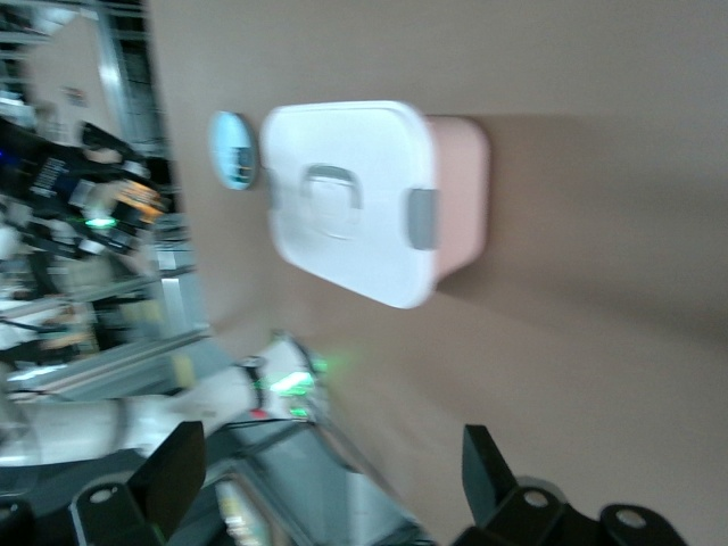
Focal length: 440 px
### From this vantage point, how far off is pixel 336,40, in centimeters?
Roughly 71.4 centimeters from the viewpoint.

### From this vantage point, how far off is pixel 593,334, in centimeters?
Roughly 51.4 centimeters from the viewpoint.

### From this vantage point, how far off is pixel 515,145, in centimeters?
Roughly 52.5 centimeters from the viewpoint.

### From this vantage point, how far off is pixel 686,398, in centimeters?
Roughly 45.5 centimeters from the viewpoint.

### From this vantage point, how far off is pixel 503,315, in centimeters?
Roughly 60.5 centimeters from the viewpoint.

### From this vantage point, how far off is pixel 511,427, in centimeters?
Roughly 64.8 centimeters from the viewpoint.

